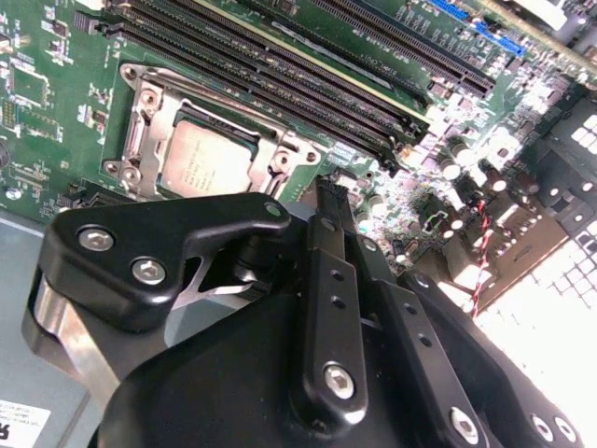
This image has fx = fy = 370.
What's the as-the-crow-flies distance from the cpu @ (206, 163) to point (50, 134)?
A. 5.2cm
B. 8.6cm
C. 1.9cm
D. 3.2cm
B

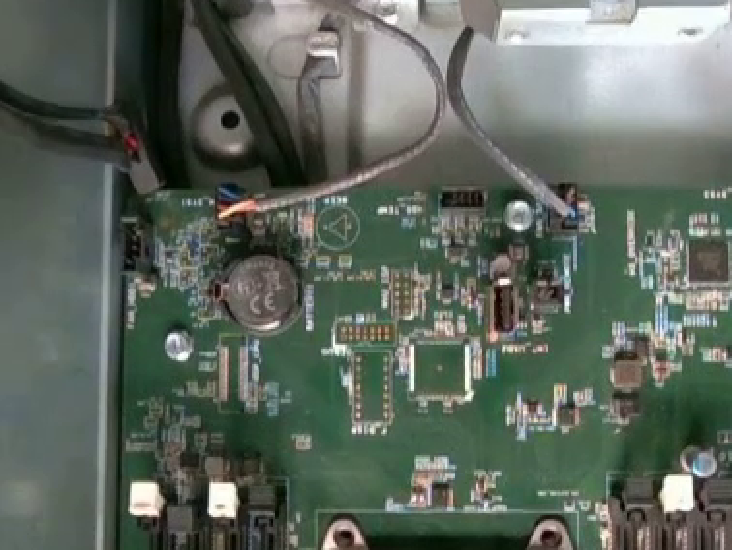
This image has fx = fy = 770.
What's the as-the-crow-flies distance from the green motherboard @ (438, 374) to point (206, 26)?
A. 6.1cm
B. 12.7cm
B

